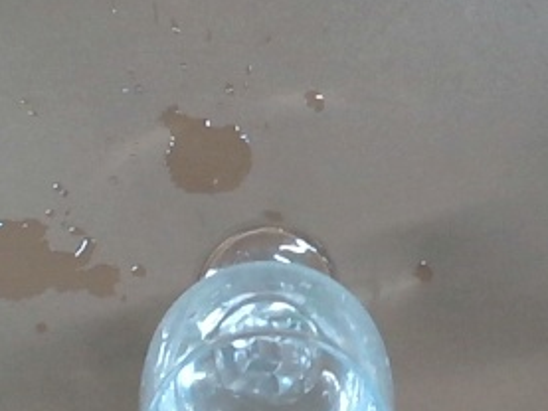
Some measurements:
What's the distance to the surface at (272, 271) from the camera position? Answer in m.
Somewhere near 0.251 m.
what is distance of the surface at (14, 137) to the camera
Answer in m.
0.377 m or so.
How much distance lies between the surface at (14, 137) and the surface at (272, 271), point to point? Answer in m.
~0.183 m
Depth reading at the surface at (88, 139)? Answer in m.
It's about 0.377 m away.
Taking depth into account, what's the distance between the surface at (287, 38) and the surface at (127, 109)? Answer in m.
Looks like 0.083 m.
